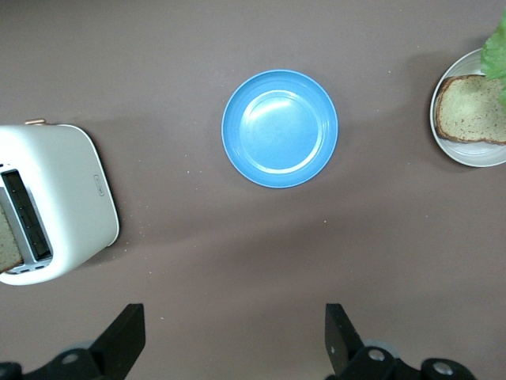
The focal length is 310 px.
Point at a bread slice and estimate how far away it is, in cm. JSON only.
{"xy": [470, 114], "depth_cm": 51.5}
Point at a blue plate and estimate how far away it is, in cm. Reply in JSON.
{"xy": [280, 116], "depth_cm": 53.4}
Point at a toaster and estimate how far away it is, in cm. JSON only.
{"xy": [57, 202], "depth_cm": 41.6}
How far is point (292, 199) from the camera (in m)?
0.57
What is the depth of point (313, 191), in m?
0.57
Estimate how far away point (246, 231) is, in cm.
58.3
